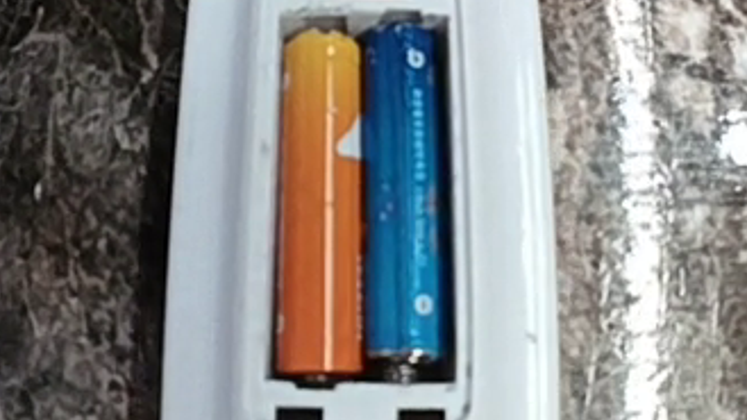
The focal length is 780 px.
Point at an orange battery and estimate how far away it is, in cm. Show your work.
Location: (319, 275)
Opposite edges: (319, 32), (319, 380)
Apparent size = 380 − 32 = 348 px
True size ≈ 4.2 cm
Depth = focal length × true size ÷ apparent size = 780 × 4.2 ÷ 348 = 9.4 cm
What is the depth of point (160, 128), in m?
0.118
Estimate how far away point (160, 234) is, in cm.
11.5
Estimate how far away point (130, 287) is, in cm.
11.3
